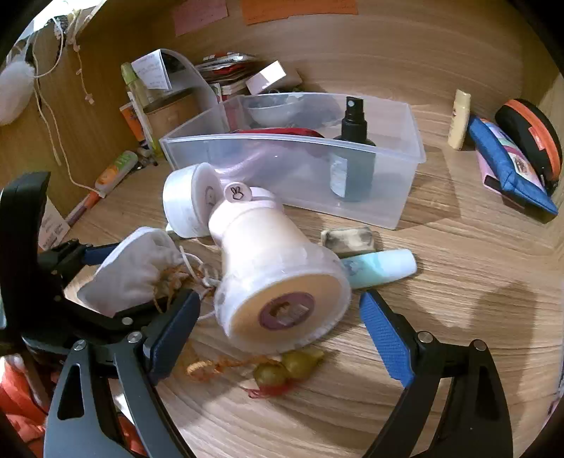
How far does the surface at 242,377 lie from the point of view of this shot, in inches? Approximately 4.3 in.
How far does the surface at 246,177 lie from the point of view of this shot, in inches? Approximately 7.9 in.
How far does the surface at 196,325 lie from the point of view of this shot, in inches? Approximately 5.4 in.
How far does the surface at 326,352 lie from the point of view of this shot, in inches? Approximately 4.5 in.
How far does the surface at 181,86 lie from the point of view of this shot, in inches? Approximately 11.5 in.
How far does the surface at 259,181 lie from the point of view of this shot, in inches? Approximately 7.9 in.
